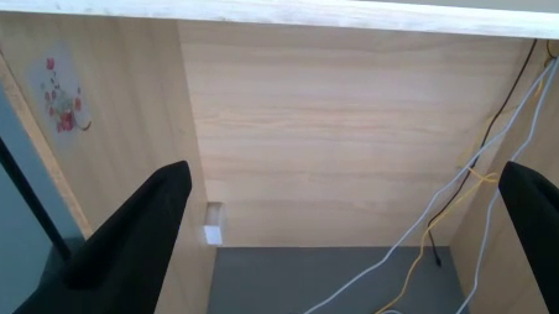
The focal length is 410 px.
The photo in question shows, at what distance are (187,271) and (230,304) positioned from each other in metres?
0.28

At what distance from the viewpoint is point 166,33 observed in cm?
67.3

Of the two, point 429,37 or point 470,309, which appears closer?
point 429,37

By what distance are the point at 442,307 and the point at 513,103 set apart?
54.1 centimetres

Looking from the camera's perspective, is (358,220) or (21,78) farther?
(358,220)

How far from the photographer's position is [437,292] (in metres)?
1.03

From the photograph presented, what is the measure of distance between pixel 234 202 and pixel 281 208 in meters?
0.12

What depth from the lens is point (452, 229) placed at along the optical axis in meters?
1.07

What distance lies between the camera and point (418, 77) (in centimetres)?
79.2

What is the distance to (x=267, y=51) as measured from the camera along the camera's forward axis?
762 millimetres

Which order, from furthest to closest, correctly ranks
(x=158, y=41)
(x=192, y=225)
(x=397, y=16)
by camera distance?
(x=192, y=225), (x=158, y=41), (x=397, y=16)

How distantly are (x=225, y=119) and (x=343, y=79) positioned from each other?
9.77 inches

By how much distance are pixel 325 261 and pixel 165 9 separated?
0.94 m

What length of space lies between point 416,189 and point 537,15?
77.7 centimetres

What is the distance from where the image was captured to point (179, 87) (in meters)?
0.75

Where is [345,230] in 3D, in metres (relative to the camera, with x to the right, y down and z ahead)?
(0.182, 0.202, 1.097)

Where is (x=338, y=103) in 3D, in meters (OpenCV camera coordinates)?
(0.121, -0.105, 0.833)

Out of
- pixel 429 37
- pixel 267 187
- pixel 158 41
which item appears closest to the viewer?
pixel 158 41

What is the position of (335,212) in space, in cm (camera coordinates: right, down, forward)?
(14.7, 14.4, 104.5)

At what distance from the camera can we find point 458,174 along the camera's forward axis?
0.95 m

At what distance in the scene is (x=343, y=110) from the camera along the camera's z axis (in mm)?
844

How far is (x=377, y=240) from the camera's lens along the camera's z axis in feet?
3.69

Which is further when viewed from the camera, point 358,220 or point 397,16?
point 358,220
